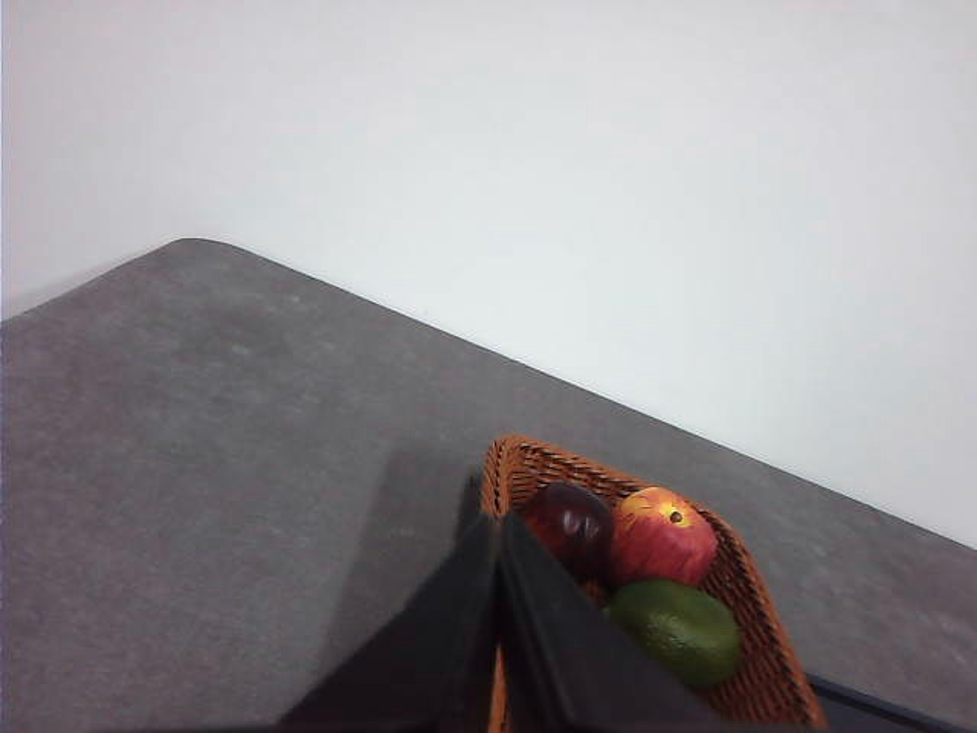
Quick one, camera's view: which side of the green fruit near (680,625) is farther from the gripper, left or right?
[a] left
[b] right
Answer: [b] right
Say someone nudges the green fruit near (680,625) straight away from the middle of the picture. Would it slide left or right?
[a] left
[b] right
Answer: [b] right
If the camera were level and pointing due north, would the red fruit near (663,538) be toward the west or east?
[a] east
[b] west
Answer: [a] east
